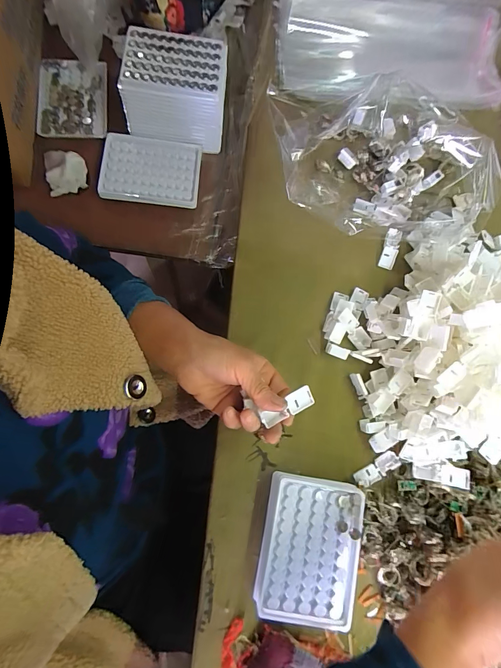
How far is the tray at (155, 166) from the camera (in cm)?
47.2
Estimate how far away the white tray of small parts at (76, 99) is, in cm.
49.0
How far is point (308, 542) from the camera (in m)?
0.345
